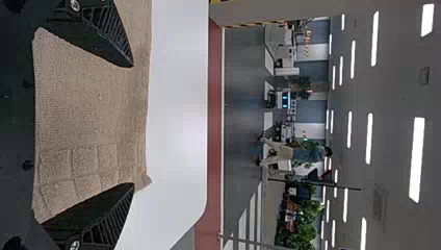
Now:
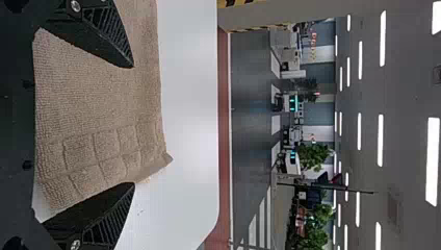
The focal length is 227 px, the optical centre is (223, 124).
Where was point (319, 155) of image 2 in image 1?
[310, 152]
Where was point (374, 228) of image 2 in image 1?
[361, 224]
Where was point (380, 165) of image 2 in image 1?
[368, 163]
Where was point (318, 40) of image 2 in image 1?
[313, 38]
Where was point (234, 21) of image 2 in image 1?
[229, 17]
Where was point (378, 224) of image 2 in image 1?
[364, 220]
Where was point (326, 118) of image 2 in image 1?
[317, 115]
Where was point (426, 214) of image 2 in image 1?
[410, 210]
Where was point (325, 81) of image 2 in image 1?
[318, 79]
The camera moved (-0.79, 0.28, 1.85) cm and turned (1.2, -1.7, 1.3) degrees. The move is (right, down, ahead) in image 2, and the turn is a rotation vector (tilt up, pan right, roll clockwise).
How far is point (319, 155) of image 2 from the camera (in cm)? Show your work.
In image 1: (310, 152)
Lens distortion: small
Corrected for the turn = (310, 152) rotated by (-1.2, 1.7, -1.3) degrees = (319, 155)
Shift in x = 319 − 319 = 0 px, too small to triangulate
Depth by eye ≈ 871.9 cm
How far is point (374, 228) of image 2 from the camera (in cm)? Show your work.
In image 1: (361, 224)
Lens distortion: small
Corrected for the turn = (361, 224) rotated by (-1.2, 1.7, -1.3) degrees = (374, 228)
Shift in x = 374 − 374 = 0 px, too small to triangulate
Depth by eye ≈ 573.9 cm
